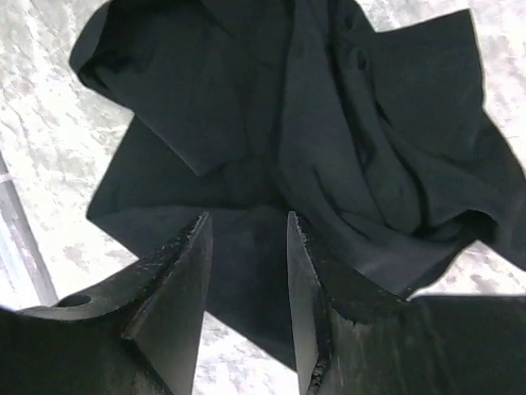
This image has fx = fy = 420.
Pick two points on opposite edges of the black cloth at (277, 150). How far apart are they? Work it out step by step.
Real size ≈ 17.9 cm
Opposite edges: (87, 216), (482, 81)
Size in the image = √((482 - 87)² + (216 - 81)²) = 417 px
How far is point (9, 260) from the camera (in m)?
0.21
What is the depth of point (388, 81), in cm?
16.2
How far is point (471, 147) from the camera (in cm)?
16.3
